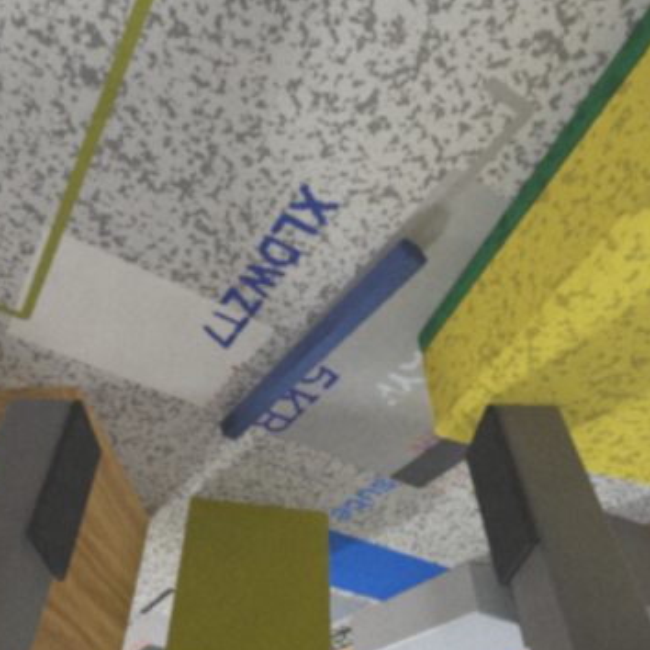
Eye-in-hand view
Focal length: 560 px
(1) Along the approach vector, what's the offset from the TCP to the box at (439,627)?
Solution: 0.5 in.
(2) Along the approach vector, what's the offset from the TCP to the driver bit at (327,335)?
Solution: 1.0 in.
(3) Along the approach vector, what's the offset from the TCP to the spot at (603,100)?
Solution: 1.0 in.
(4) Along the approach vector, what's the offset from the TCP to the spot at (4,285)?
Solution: 1.3 in.
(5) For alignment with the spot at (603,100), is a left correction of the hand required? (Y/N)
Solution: N.
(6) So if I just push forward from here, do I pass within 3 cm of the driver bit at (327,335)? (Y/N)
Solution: Y.
